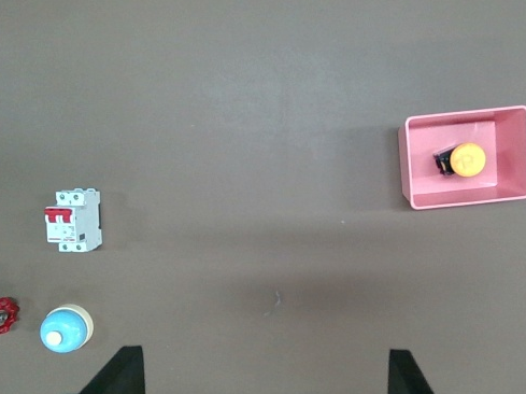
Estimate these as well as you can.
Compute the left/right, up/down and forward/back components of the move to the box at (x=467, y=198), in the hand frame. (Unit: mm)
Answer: You'd move 222 millimetres to the right, 31 millimetres up and 349 millimetres forward.
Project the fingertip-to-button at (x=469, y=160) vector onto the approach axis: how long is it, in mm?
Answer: Estimated 318 millimetres.
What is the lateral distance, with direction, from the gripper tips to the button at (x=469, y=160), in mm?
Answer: 210 millimetres to the right or so.
